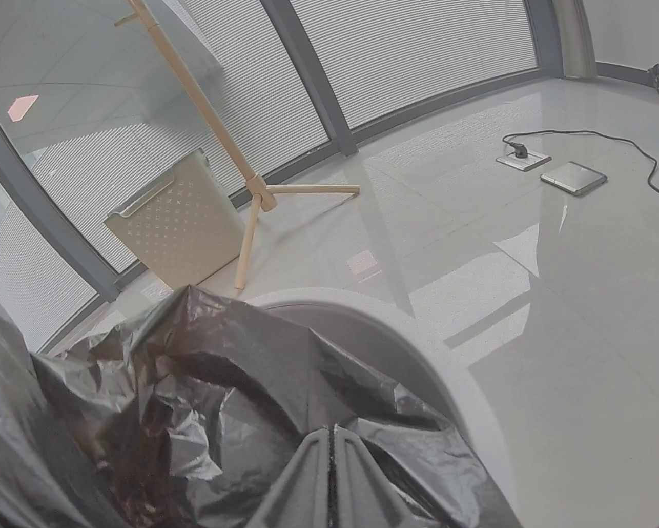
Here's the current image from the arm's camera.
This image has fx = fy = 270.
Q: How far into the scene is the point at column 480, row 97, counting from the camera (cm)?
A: 120.6cm
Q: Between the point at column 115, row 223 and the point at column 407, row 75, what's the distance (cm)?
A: 138.2cm
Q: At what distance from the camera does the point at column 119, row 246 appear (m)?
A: 1.245m
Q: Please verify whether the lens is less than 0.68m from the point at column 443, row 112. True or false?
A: false
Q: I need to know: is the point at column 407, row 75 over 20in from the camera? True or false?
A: true
